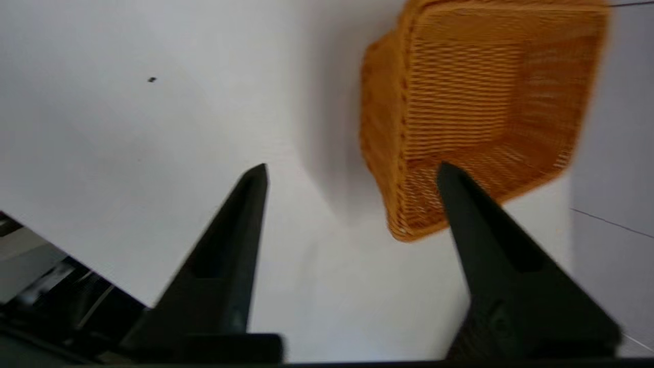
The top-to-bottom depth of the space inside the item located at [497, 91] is 76 millimeters.
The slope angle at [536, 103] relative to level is 75°.
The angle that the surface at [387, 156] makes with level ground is 67°.
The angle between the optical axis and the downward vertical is 37°.
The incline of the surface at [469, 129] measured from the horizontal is 1°.
